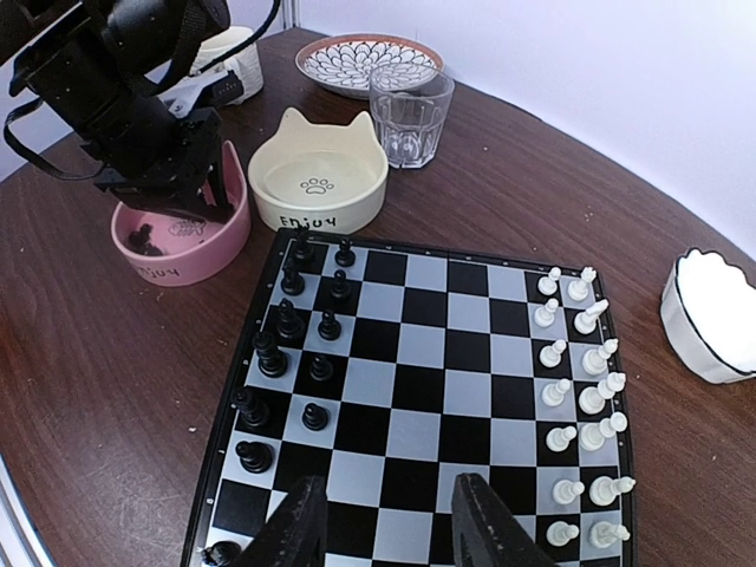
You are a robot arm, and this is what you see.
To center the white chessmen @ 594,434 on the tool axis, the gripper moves 13.6 cm right and 9.6 cm down.
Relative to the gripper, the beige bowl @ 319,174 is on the left.
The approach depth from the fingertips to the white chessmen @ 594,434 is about 10.4 cm.
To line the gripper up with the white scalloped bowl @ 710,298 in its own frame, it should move 33.2 cm right and 5.6 cm down.
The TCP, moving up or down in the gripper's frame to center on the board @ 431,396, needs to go 8.1 cm down.
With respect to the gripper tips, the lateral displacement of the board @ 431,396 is 2.9 cm right.
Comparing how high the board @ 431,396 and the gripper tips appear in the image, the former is higher.
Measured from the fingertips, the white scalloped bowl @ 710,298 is 40.2 cm away.
